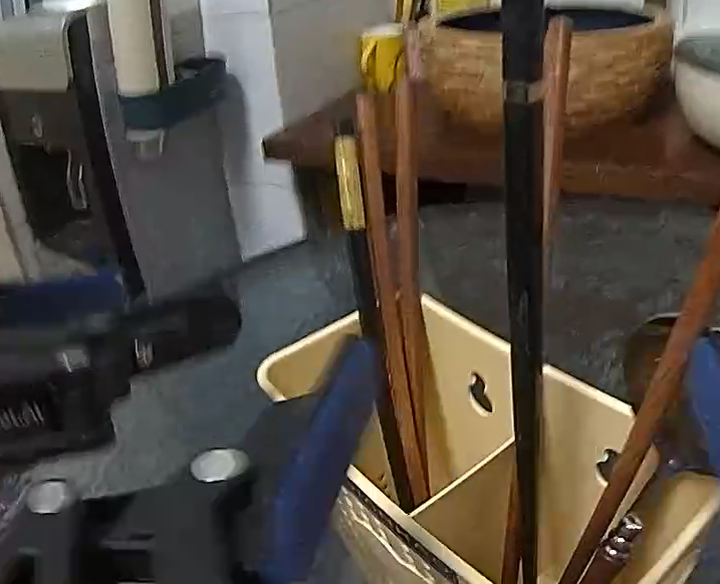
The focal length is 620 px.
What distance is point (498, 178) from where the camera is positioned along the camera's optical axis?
2.536 ft

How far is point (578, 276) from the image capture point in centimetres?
51.4

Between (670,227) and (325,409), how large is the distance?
1.827 feet

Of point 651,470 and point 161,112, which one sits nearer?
point 651,470

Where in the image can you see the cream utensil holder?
[533, 547]

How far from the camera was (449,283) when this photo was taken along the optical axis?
541 mm

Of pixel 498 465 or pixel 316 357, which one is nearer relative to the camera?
pixel 498 465

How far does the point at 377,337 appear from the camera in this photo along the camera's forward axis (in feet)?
0.773

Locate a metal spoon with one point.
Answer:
[649, 351]

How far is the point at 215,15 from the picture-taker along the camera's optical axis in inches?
38.29

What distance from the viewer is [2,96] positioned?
956 mm

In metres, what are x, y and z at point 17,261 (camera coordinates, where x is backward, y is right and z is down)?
(-1.145, -0.720, -0.027)

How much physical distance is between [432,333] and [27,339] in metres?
0.154

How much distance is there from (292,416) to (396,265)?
15.1cm

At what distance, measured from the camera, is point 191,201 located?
1.090 metres

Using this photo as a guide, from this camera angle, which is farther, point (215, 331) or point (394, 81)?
point (394, 81)

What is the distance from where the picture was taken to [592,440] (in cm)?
18.6

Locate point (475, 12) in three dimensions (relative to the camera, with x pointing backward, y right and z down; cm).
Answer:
(-96.2, 18.3, -47.3)

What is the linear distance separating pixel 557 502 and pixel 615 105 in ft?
2.229
